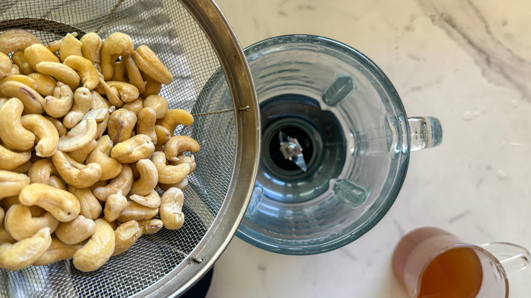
- Could you tell me how long the cashew nut at (51,201) is in the real world in cm?
- 3.0 cm
- will need to grip the measuring cup handle at (508,255), how wide is it
In cm, please.
- 1.8 cm
- How far from the cashew nut at (51,201) is the measuring cup handle at (508,255) in cm?
- 29.2 cm
